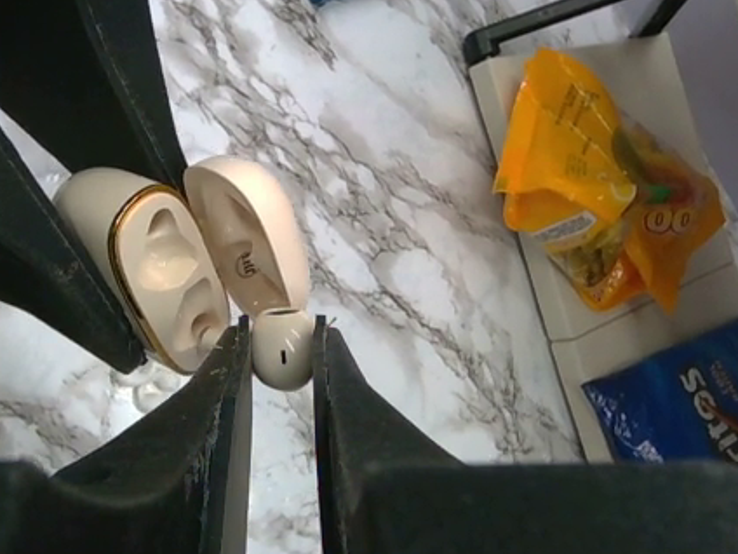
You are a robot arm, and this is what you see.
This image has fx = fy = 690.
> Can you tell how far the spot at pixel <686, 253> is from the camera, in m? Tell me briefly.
The depth of the spot at pixel <686, 253> is 0.58 m.
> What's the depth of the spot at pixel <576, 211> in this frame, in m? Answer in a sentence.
The camera sees the spot at pixel <576, 211> at a depth of 0.47 m.
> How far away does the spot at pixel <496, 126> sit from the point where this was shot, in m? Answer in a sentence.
In this image, the depth of the spot at pixel <496, 126> is roughly 0.55 m.
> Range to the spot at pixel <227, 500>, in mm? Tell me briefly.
The depth of the spot at pixel <227, 500> is 91 mm.
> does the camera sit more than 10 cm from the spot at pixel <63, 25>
yes
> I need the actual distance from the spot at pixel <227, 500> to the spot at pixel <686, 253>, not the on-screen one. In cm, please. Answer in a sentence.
In the real scene, the spot at pixel <227, 500> and the spot at pixel <686, 253> are separated by 56 cm, point to point.
